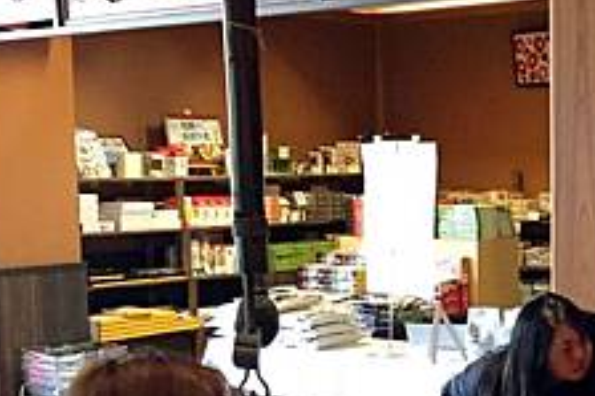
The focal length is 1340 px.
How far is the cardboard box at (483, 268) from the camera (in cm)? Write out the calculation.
Edge pixels: (434, 273), (520, 273)
True size ~ 35.4 cm
Size in pixels = 520 - 434 = 86 px
Depth = focal length * true size / size in pixels = 1340 * 35.4 / 86 = 551.6 cm
